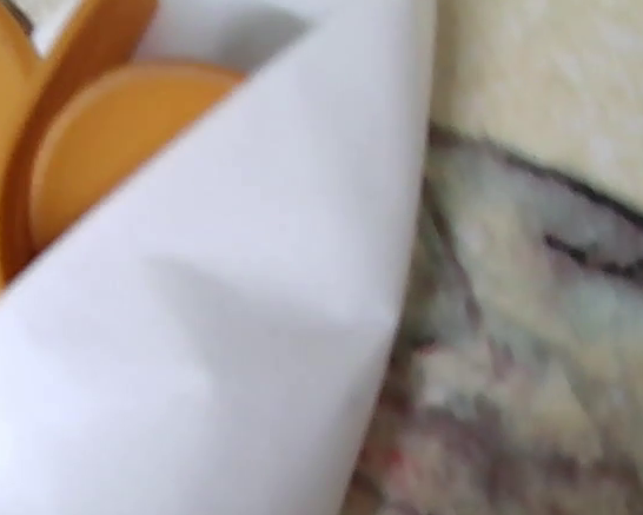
<question>Depth to the napkin at (133,474), please. [mm]</question>
<answer>Seen from the camera, the napkin at (133,474) lies at a depth of 79 millimeters.</answer>
<question>Work out how far pixel (584,185) is from the spoon bowl at (124,132). [mm]</question>
<answer>From pixel (584,185) to the spoon bowl at (124,132) it is 48 millimeters.</answer>
<question>What's the depth of the spoon bowl at (124,132) in this frame, in mm?</question>
<answer>The spoon bowl at (124,132) lies at roughly 80 millimeters from the camera.</answer>
<question>In three-dimensional space, how far apart are the napkin at (133,474) and pixel (419,295), in mm?</question>
<answer>In the real scene, the napkin at (133,474) and pixel (419,295) are separated by 36 millimeters, point to point.</answer>
<question>Guess how far pixel (46,177) is from the lens. [mm]</question>
<answer>The camera is separated from pixel (46,177) by 84 millimeters.</answer>
<question>what depth is pixel (492,437) at
[mm]</question>
<answer>Pixel (492,437) lies at roughly 82 millimeters from the camera.</answer>
<question>Say the depth of pixel (419,295). [mm]</question>
<answer>The estimated depth of pixel (419,295) from the camera is 86 millimeters.</answer>
<question>What depth does the camera see pixel (489,106) at, in mm?</question>
<answer>The range from the camera to pixel (489,106) is 83 millimeters.</answer>
